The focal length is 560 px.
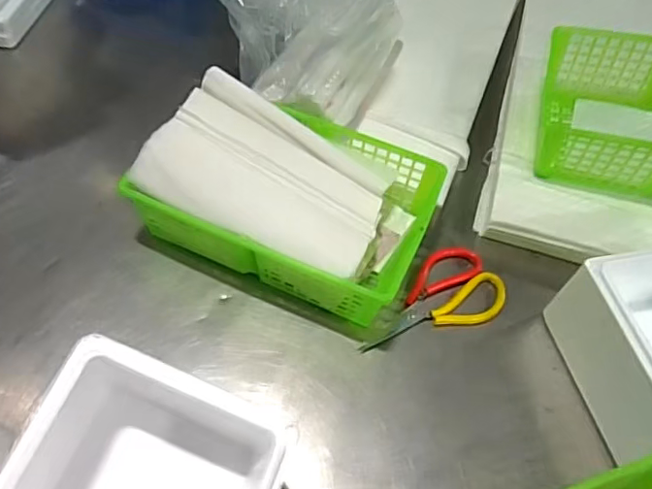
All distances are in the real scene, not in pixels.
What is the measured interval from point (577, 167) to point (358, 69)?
0.32 metres

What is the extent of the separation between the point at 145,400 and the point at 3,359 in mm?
235

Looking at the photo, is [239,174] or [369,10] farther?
[369,10]

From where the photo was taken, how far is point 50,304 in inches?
25.85

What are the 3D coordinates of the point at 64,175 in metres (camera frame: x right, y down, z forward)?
(-0.365, -0.097, 0.762)

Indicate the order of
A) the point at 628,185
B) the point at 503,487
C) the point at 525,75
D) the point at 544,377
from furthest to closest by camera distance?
the point at 525,75
the point at 628,185
the point at 544,377
the point at 503,487

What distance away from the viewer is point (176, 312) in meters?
0.68

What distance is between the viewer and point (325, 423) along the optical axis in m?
0.61

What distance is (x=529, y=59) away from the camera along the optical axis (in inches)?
35.23

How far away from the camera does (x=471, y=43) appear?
3.127ft

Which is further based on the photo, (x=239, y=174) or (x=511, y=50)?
(x=511, y=50)

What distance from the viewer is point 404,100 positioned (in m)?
0.86

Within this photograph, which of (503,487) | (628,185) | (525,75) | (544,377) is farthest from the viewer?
(525,75)

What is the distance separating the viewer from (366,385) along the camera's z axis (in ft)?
2.09

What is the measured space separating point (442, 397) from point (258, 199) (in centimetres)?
30.6

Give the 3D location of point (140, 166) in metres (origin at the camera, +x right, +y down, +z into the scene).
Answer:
(-0.212, -0.089, 0.629)

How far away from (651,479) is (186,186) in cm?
53.6

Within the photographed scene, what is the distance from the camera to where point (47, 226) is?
71.4 centimetres

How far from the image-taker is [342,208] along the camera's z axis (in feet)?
2.23

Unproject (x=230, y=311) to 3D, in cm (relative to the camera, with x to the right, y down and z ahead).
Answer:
(-11.7, 8.2, 67.8)

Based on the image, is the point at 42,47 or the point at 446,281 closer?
the point at 446,281

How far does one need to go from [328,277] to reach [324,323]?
73 mm

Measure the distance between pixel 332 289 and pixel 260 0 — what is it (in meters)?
0.38
